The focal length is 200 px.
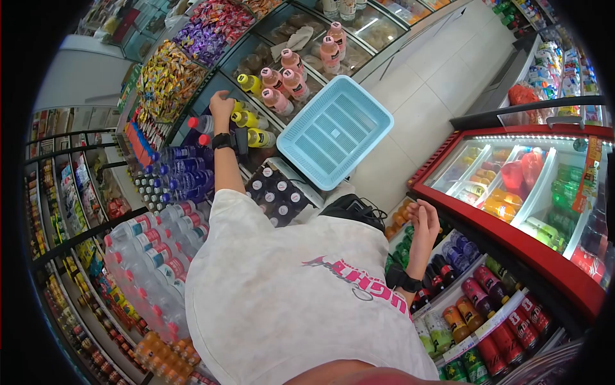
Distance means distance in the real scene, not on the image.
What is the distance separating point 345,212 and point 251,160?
514mm

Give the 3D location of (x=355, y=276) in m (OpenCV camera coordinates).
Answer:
(0.053, 0.124, 0.291)

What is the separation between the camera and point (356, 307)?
0.743 feet

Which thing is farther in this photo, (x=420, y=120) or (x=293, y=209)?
(x=420, y=120)

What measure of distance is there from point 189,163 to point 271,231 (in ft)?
1.76

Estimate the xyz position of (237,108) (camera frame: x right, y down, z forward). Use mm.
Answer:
(-271, -286, 546)

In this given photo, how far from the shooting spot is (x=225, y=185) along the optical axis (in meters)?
0.40

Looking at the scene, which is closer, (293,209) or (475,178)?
(293,209)

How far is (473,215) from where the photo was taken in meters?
0.64

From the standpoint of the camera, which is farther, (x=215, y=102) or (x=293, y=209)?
(x=293, y=209)

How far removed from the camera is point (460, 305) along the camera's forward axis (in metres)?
0.53

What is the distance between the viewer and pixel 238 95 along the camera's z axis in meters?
0.83

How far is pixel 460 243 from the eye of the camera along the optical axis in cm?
69.2

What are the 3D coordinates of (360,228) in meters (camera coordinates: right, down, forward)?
(0.101, 0.081, 0.499)

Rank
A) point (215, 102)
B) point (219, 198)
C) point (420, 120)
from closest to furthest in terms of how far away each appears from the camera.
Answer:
point (219, 198) < point (215, 102) < point (420, 120)

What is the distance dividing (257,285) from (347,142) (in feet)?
1.98

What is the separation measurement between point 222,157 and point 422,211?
0.49 meters

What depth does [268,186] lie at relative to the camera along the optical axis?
0.71 metres

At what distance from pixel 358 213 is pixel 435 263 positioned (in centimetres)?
55.6

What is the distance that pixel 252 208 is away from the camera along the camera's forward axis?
13.27 inches

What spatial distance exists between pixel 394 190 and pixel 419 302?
0.95 m

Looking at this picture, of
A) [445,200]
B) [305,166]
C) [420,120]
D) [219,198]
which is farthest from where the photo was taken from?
[420,120]

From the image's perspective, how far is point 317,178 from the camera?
67.6 cm
